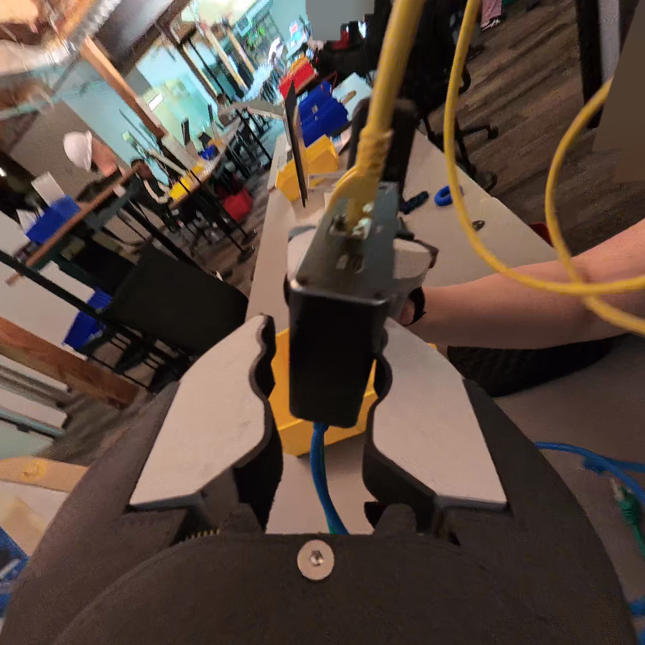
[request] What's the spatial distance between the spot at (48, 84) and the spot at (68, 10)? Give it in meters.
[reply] roughly 1.298 meters
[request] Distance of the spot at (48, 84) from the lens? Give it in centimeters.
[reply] roughly 521.3 centimeters
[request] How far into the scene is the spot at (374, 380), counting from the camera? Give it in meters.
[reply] roughly 0.107 meters
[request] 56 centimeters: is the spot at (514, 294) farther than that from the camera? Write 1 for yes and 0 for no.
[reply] 0
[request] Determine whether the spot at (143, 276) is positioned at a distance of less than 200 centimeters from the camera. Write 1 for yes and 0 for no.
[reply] 1
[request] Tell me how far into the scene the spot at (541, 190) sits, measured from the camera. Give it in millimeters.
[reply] roughly 1637 millimeters
